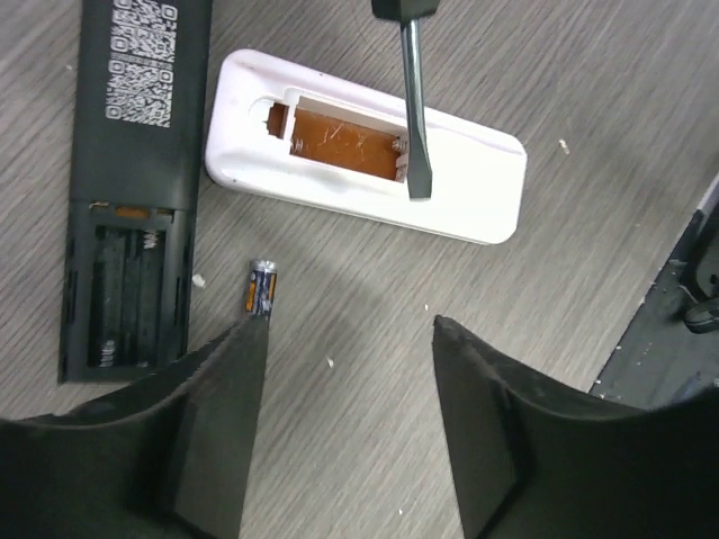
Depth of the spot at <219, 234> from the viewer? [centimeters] 16.7
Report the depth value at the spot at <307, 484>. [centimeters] 18.1
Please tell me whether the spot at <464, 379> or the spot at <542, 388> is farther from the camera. spot at <464, 379>
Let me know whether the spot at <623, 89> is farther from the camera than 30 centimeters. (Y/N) N
